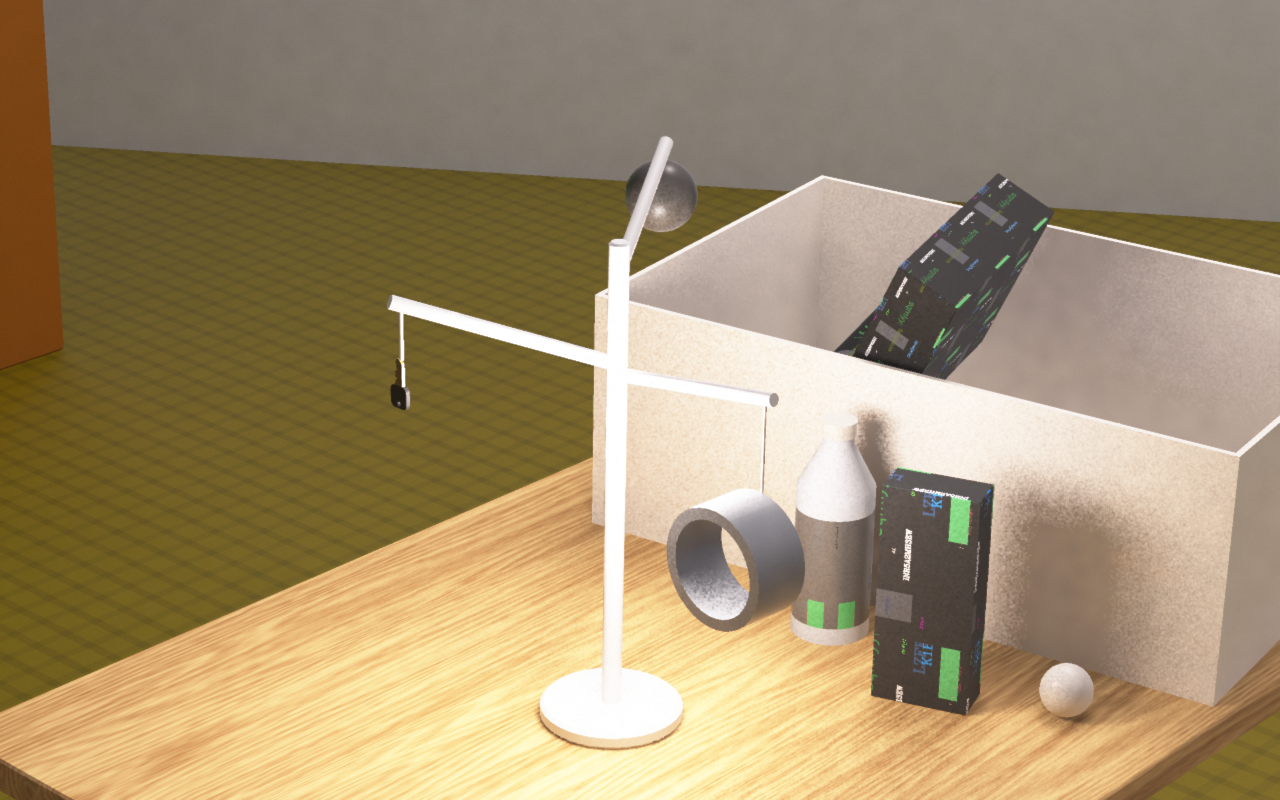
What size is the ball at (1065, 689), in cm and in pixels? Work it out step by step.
Physical span ≈ 4.2 cm
Endpoints: (1047, 671), (1085, 709)
Span in pixels = √((1085 − 1047)² + (709 − 671)²) = 54 px
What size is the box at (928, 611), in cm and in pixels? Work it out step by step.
Physical span ≈ 19.3 cm
Endpoints: (922, 706), (939, 474)
Span in pixels = √((939 − 922)² + (706 − 474)²) = 233 px
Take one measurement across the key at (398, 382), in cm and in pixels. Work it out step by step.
Physical span ≈ 3.8 cm
Endpoints: (397, 358), (401, 408)
Span in pixels = √((401 − 397)² + (408 − 358)²) = 50 px
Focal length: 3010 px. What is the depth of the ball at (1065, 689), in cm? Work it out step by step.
Depth = focal length × physical span / span in pixels = 3010 × 4.2 / 54 = 234.1 cm
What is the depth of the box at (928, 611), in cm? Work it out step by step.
Depth = focal length × physical span / span in pixels = 3010 × 19.3 / 233 = 249.3 cm
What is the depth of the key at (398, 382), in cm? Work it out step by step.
Depth = focal length × physical span / span in pixels = 3010 × 3.8 / 50 = 228.8 cm
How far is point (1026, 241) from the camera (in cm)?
253.5
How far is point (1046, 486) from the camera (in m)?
2.439
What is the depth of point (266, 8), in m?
5.469
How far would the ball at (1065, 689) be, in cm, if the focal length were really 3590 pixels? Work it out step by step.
Depth = focal length × physical span / span in pixels = 3590 × 4.2 / 54 = 279.2 cm
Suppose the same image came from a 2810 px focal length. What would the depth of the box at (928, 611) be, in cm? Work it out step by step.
Depth = focal length × physical span / span in pixels = 2810 × 19.3 / 233 = 232.8 cm
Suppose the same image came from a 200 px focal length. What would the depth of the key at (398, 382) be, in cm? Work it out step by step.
Depth = focal length × physical span / span in pixels = 200 × 3.8 / 50 = 15.2 cm
